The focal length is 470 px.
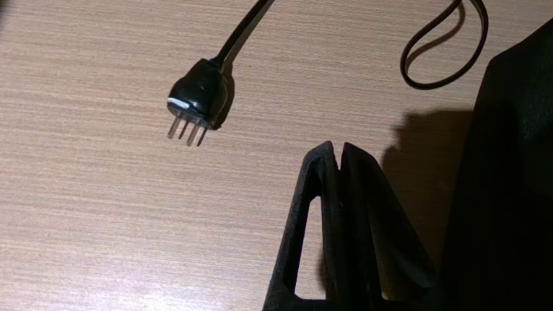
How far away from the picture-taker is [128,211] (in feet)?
0.910

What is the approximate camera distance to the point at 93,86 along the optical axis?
0.299m

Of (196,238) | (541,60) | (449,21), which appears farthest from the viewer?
(449,21)

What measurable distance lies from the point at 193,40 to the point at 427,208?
0.180m

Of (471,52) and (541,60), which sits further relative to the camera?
(471,52)

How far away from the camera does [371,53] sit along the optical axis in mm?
298

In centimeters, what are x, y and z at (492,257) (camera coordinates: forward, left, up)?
(21.3, -10.2, -4.8)

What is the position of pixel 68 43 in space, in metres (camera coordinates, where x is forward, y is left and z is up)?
(0.307, 0.133, 0.071)

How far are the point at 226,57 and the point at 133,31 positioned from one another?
0.067 m

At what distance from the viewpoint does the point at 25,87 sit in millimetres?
300

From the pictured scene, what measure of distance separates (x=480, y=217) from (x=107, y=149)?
0.217 meters

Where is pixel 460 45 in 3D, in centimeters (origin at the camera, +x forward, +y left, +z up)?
(29.8, -11.9, 7.1)

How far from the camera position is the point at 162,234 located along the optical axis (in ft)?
0.896

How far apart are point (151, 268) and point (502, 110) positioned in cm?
21.4

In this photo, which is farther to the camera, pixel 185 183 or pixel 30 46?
pixel 30 46

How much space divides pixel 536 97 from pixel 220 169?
17.7cm

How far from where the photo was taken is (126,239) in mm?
273

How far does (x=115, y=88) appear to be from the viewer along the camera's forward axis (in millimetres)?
298

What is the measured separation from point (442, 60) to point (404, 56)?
40 mm

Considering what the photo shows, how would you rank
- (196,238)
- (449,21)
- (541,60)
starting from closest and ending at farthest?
1. (541,60)
2. (196,238)
3. (449,21)

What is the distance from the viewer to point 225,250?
0.269m

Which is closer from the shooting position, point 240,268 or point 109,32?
point 240,268

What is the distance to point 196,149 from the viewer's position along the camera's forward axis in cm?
28.6
